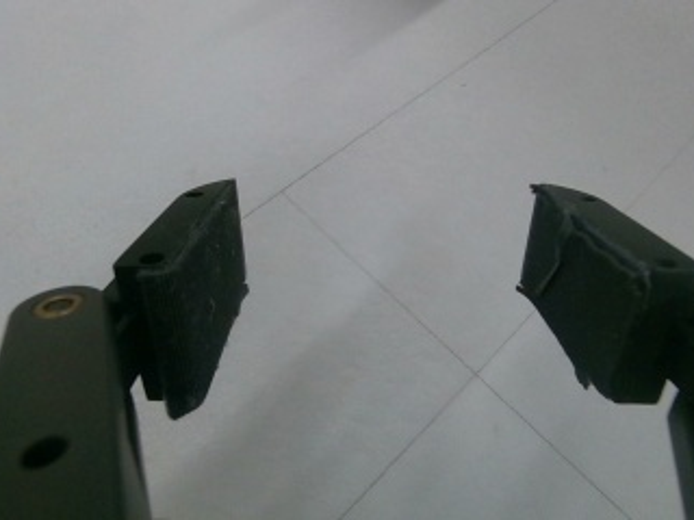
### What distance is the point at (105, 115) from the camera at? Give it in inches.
I'd estimate 7.5 inches.

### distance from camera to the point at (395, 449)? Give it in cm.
Maybe 13.0 centimeters.

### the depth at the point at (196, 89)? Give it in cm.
Estimated at 19.7 centimeters.

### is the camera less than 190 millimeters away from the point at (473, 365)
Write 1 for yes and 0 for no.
1

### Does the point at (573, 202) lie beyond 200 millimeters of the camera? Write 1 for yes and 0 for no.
0

